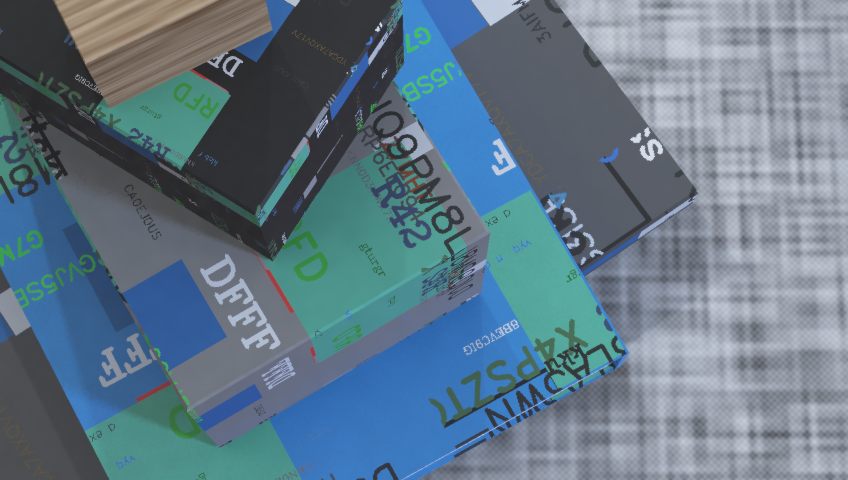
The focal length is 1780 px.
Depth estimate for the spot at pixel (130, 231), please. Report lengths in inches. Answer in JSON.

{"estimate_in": 18.6}

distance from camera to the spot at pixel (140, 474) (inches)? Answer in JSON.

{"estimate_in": 21.1}

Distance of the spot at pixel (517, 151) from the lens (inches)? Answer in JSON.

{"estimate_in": 23.1}

